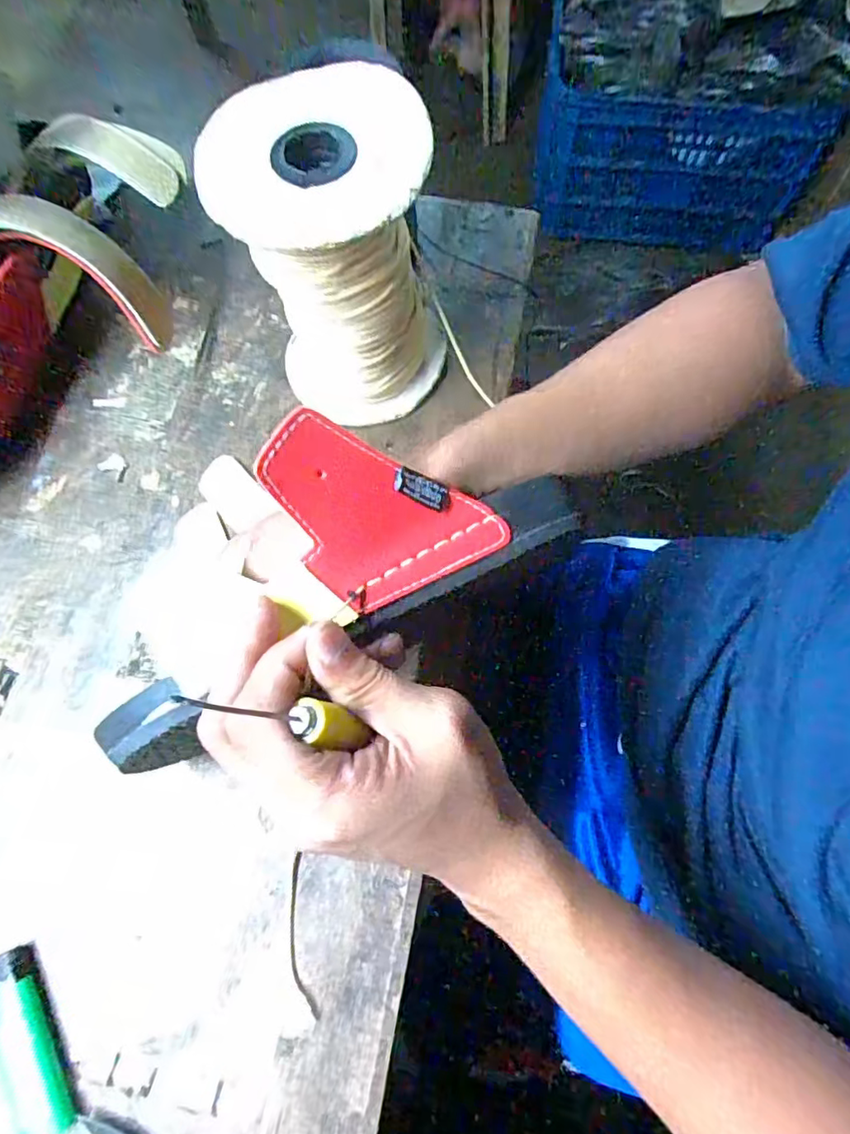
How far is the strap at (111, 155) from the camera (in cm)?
32.4
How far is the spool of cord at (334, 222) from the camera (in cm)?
31.2
